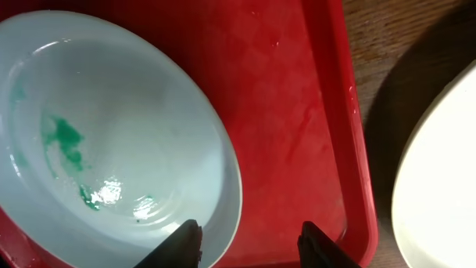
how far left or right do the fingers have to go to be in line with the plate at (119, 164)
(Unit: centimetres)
left 8.9 centimeters
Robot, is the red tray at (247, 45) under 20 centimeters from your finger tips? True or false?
true
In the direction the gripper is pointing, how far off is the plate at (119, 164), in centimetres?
about 7.9 centimeters
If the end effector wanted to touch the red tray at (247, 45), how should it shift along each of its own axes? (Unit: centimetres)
left 0.1 centimeters, then up 6.1 centimeters, then forward 7.1 centimeters
